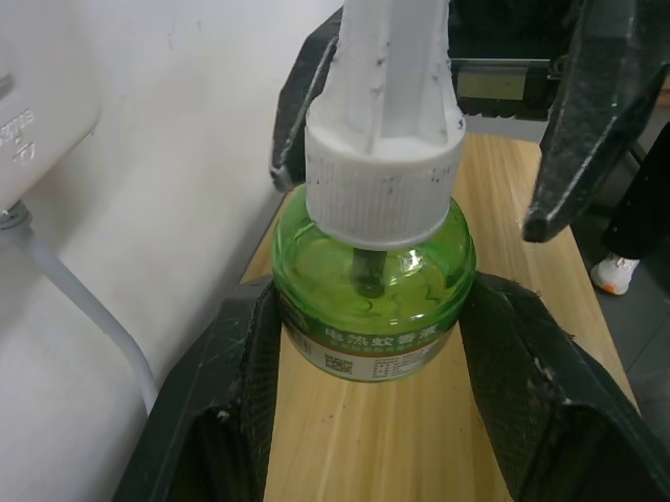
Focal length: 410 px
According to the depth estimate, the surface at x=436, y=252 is 74 millimeters from the camera.
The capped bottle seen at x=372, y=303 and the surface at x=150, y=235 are 187 millimeters apart.
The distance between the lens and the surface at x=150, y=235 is 225 millimeters.
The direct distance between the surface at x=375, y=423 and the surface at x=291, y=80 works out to 200 millimeters.
